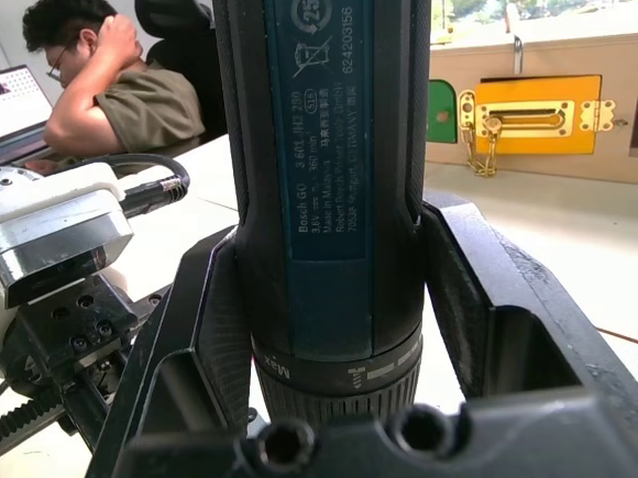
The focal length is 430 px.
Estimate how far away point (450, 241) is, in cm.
6.9
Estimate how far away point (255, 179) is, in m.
0.071
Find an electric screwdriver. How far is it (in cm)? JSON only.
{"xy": [323, 54], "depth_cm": 6.3}
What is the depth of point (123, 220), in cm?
15.7
